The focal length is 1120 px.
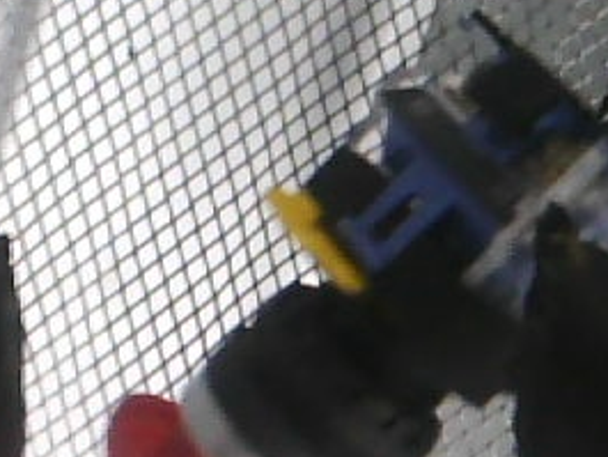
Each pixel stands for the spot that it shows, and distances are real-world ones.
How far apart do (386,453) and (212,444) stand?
0.075 ft

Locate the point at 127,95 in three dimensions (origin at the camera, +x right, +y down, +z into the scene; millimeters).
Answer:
(-41, -31, 259)

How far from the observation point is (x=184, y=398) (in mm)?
161

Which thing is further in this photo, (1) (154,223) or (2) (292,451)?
(1) (154,223)

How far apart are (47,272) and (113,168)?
0.03 metres

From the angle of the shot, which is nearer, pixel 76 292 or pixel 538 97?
pixel 538 97

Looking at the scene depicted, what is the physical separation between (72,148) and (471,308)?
0.14 metres

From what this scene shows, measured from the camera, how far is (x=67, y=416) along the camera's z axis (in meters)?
0.28

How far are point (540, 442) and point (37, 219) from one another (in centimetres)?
18.4

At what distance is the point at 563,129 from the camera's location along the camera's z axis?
15.4cm

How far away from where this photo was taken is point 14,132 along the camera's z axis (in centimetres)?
26.1

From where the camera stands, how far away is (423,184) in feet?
0.51

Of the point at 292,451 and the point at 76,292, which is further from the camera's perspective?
the point at 76,292

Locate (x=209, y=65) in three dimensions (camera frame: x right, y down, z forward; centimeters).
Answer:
(-2.2, -3.7, 25.7)

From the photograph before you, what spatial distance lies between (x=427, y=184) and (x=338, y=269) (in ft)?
0.06

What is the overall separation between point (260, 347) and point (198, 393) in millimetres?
11

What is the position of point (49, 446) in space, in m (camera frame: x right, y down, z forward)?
(-0.063, 0.053, 0.286)

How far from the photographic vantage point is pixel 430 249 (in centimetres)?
15.1

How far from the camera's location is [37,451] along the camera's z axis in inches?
11.27

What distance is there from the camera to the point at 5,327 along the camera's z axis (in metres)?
0.10

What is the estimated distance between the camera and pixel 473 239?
0.488 feet
